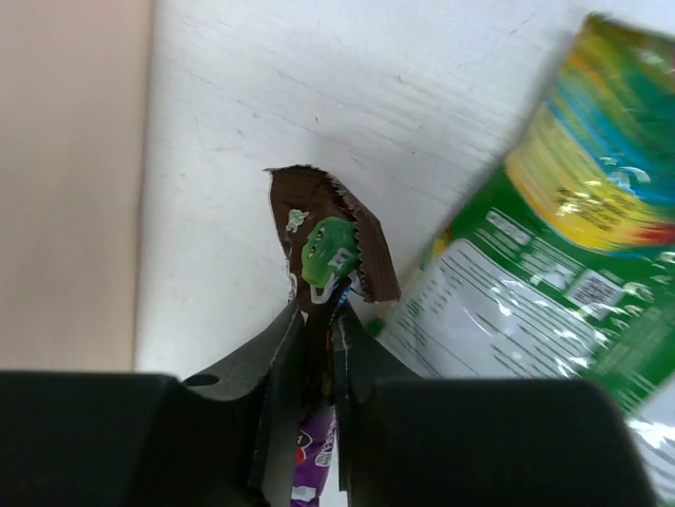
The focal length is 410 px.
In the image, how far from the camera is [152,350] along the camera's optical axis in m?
0.201

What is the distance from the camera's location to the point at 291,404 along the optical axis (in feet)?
0.330

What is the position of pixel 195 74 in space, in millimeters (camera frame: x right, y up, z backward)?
(-59, 76, -169)

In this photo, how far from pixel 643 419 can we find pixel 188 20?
220 millimetres

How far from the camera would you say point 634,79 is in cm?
12.1

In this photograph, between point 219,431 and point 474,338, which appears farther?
point 474,338

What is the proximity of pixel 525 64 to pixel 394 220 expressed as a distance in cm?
7.2

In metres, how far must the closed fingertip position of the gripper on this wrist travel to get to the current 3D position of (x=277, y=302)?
0.039

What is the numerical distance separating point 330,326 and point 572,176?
0.290 ft

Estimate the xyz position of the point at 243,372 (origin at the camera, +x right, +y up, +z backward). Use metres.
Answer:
(-0.018, -0.022, -0.079)

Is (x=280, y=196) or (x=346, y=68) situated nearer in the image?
(x=280, y=196)

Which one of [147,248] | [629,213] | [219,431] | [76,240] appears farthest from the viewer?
[147,248]

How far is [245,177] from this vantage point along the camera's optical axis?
174 millimetres

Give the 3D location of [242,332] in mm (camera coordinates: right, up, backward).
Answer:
(-44, -33, -189)

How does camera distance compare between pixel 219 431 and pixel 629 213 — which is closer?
pixel 219 431

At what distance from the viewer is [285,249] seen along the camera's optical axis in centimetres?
12.6

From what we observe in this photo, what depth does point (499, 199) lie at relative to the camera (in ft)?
0.458

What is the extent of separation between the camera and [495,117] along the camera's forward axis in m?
0.150

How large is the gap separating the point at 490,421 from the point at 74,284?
0.524ft

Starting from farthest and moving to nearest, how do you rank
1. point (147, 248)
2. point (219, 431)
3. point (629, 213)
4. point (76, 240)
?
point (147, 248)
point (76, 240)
point (629, 213)
point (219, 431)

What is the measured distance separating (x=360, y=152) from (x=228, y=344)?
0.105 meters

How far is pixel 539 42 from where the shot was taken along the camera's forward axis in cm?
14.2

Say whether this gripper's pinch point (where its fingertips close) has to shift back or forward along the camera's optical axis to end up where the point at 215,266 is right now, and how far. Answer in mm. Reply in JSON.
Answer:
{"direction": "forward", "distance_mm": 36}

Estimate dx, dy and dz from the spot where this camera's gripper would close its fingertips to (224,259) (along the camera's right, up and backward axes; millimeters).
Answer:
(-44, 17, -34)

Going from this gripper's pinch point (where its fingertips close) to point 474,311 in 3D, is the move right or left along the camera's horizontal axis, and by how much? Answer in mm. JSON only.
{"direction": "right", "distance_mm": 54}

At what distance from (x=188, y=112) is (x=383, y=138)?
83 millimetres

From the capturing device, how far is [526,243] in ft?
0.448
